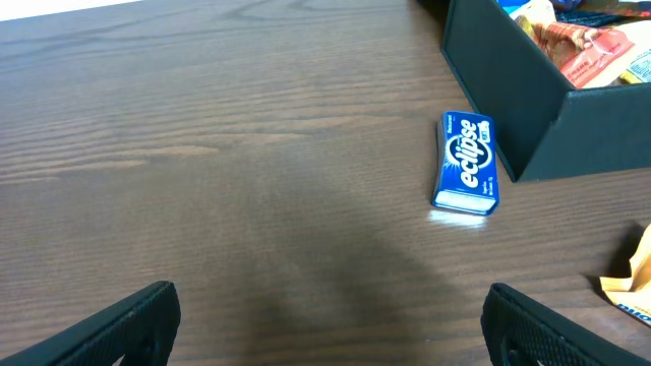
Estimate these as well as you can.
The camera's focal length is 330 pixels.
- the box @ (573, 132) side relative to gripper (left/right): Right.
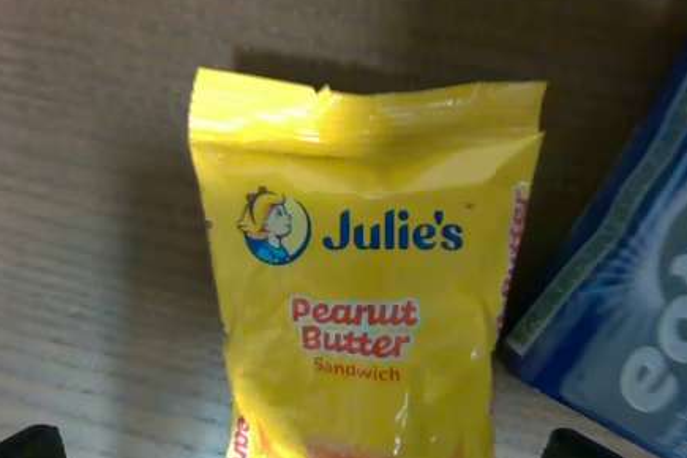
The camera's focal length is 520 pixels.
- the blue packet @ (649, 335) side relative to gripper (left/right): Right.
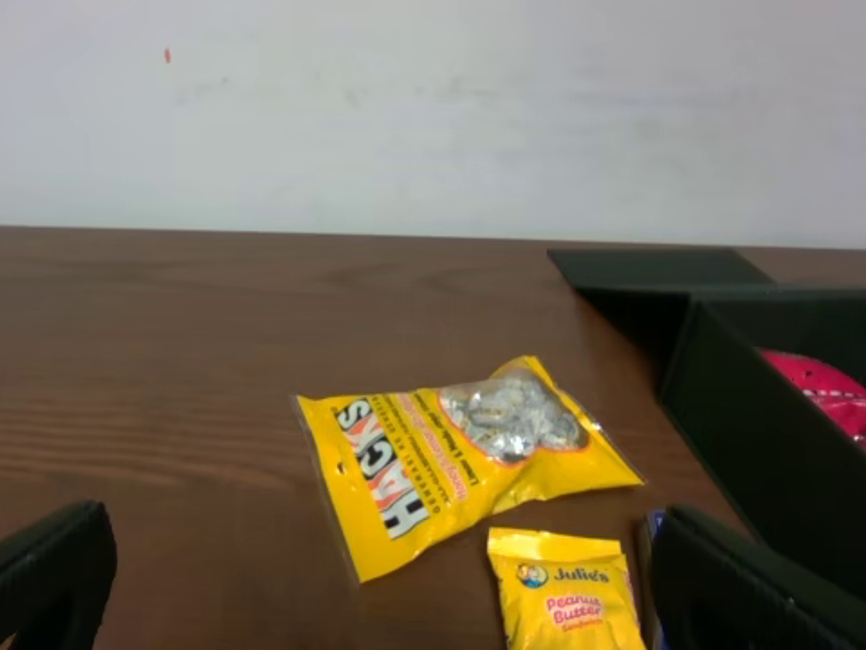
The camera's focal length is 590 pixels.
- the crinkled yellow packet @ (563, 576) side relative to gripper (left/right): Right.
